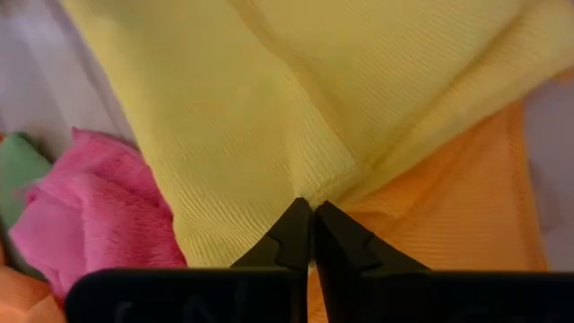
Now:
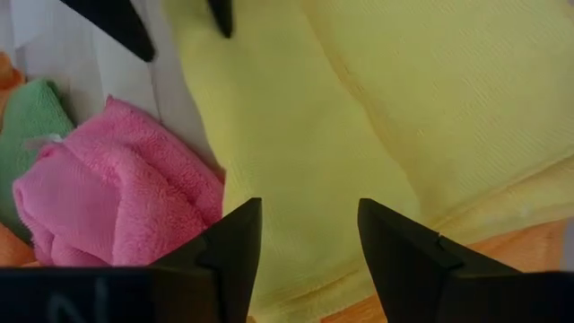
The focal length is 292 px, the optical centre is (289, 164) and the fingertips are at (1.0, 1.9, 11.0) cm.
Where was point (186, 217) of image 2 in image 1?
[152, 220]
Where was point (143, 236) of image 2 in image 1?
[105, 250]
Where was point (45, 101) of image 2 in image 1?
[22, 152]
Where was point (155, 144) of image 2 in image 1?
[116, 161]
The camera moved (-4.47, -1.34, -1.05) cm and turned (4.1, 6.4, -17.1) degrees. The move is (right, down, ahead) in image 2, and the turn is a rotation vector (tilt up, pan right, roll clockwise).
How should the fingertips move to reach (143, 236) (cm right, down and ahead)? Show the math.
Match in image 1: (105, 250)
Lens distortion: small
With the camera's turn undone = (105, 250) rotated by (-4.1, -6.4, 17.1) degrees = (29, 212)
Parallax in x = 29 − 143 = -114 px
Pixels from centre = 29 − 289 = -260 px
Depth = (focal length × move right − pixels from centre × move ahead) ÷ parallax = (292 × (-4.47) − (-260) × (-1.05)) ÷ (-114) = (-1305.24 − 273) ÷ (-114) = -1578.24 ÷ (-114) = 13.8 cm
Right of the camera = (x − centre x) × depth ÷ focal length = (143 − 289) × 13.8 ÷ 292 = -6.9 cm
Down from the camera = (y − centre y) × depth ÷ focal length = (236 − 164) × 13.8 ÷ 292 = 3.4 cm
Offset = (right, down, depth) − fingertips = (-6.9, 3.4, 13.8) − (1.0, 1.9, 11.0) = (-7.9, 1.5, 2.8) cm
Between the fingers? no
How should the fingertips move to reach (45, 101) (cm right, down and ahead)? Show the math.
Match in image 1: (22, 152)
Lens distortion: small
With the camera's turn undone = (22, 152) rotated by (-4.1, -6.4, 17.1) degrees = (-26, 81)
Parallax in x = -26 − 45 = -71 px
Pixels from centre = -26 − 289 = -315 px
Depth = (focal length × move right − pixels from centre × move ahead) ÷ parallax = (292 × (-4.47) − (-315) × (-1.05)) ÷ (-71) = (-1305.24 − 330.75) ÷ (-71) = -1635.99 ÷ (-71) = 23.0 cm
Right of the camera ≈ -19.5 cm
Down from the camera ≈ -5.0 cm
Offset = (right, down, depth) − fingertips = (-19.5, -5.0, 23.0) − (1.0, 1.9, 11.0) = (-20.5, -6.9, 12.0) cm
Between the fingers? no
